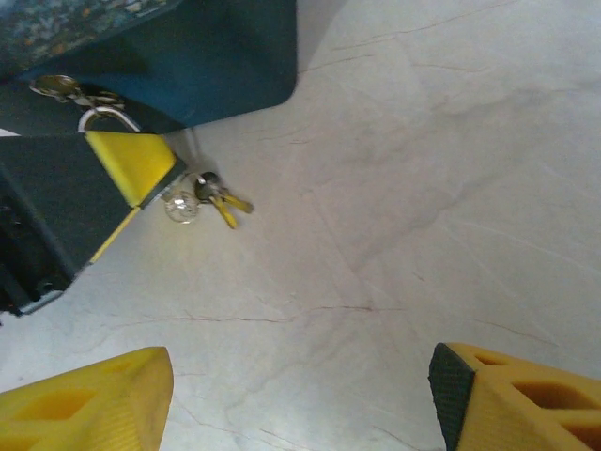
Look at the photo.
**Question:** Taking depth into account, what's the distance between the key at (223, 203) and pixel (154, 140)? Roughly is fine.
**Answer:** My estimate is 2 in.

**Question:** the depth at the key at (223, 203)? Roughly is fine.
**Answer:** Estimated at 8 in.

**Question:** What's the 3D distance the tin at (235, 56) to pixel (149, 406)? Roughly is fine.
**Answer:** About 5 in.

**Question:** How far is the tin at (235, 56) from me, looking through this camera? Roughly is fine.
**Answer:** About 6 in.

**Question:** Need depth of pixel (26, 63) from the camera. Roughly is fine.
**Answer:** Around 6 in.

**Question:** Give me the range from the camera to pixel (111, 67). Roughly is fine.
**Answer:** I'd say 6 in.

